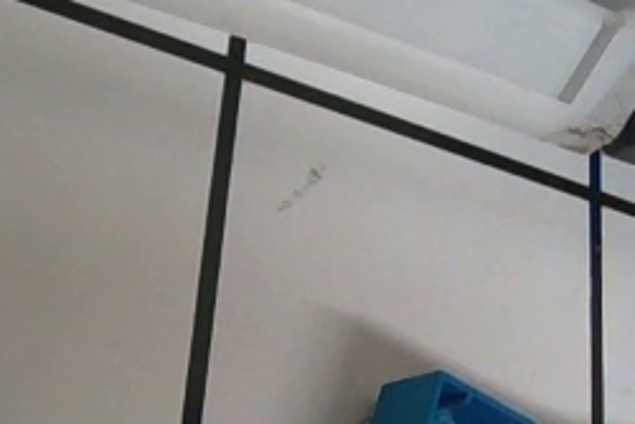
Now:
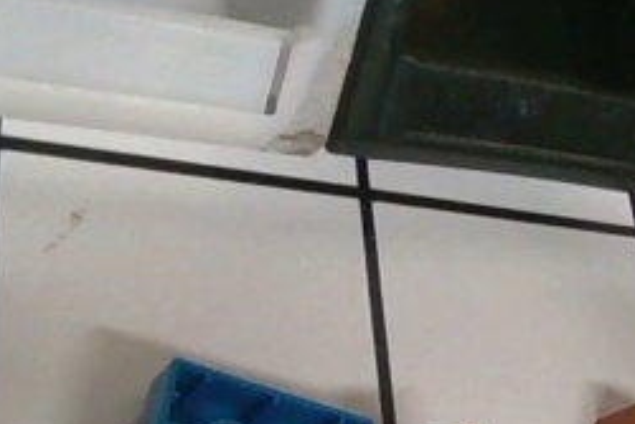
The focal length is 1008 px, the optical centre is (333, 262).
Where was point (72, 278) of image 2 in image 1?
[306, 246]
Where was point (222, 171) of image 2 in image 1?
[463, 146]
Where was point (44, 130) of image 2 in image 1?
[301, 68]
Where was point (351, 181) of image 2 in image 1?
[584, 180]
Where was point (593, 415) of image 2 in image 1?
out of view
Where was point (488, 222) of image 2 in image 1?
out of view
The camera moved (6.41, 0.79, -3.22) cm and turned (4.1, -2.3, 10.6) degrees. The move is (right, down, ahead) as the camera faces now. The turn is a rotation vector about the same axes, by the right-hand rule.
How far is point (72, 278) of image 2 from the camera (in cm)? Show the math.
Same point in image 1: (306, 246)
Lens distortion: small
Corrected for the turn = (306, 246) rotated by (-4.1, 2.3, -10.6) degrees = (350, 319)
Parallax in x = 350 − 72 = 278 px
Pixels from centre = 350 − 333 = 17 px
Depth = (focal length × move right − pixels from centre × move ahead) / parallax = (1008 × 6.41 − 17 × (-3.22)) / 278 = (6461.28 − (-54.74)) / 278 = 6516.02 / 278 = 23.4 cm
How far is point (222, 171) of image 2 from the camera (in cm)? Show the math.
Same point in image 1: (463, 146)
Lens distortion: small
Corrected for the turn = (463, 146) rotated by (-4.1, 2.3, -10.6) degrees = (486, 192)
Parallax in x = 486 − 222 = 264 px
Pixels from centre = 486 − 333 = 153 px
Depth = (focal length × move right − pixels from centre × move ahead) / parallax = (1008 × 6.41 − 153 × (-3.22)) / 264 = (6461.28 − (-492.66)) / 264 = 6953.94 / 264 = 26.3 cm
